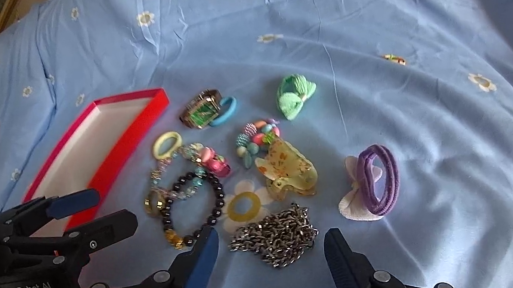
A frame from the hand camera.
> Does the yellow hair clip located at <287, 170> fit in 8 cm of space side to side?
yes
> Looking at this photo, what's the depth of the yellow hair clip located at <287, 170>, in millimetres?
150 mm
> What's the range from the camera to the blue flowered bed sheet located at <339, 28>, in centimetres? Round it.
31 cm
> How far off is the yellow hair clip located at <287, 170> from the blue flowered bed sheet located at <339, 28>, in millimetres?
298 mm
